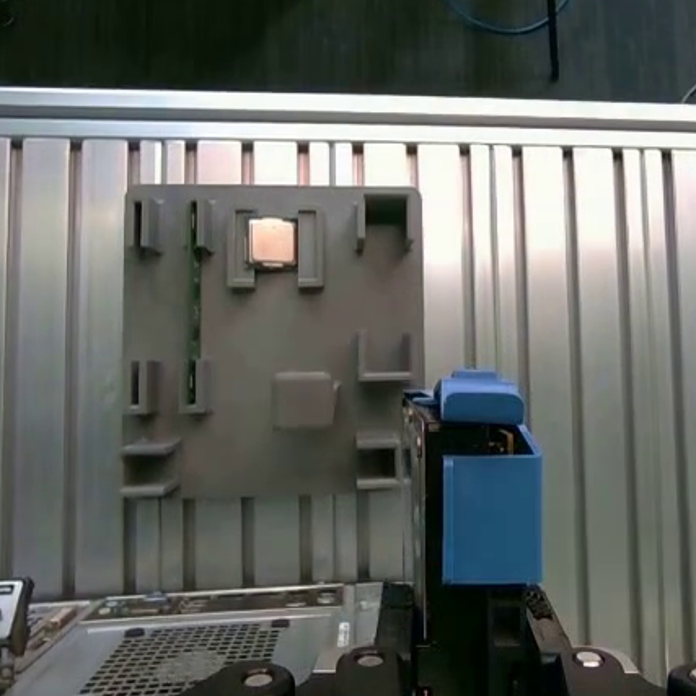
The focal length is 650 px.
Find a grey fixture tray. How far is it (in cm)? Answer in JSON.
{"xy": [274, 320], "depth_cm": 44.8}
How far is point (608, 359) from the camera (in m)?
0.481
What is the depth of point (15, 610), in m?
0.307
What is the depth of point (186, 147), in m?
0.460
